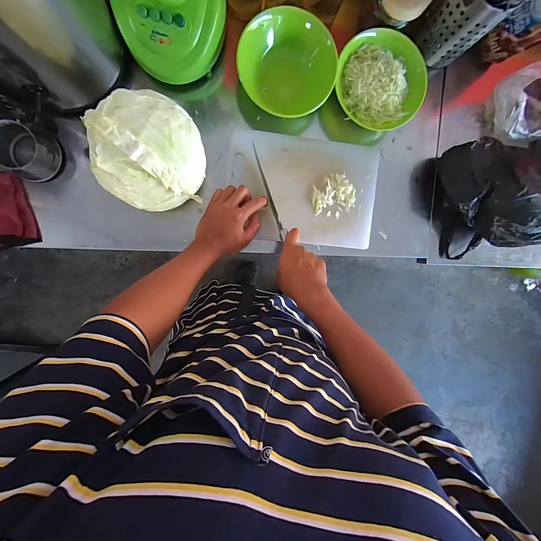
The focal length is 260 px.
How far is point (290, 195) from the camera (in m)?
0.525
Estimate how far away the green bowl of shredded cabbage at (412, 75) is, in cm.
50.2
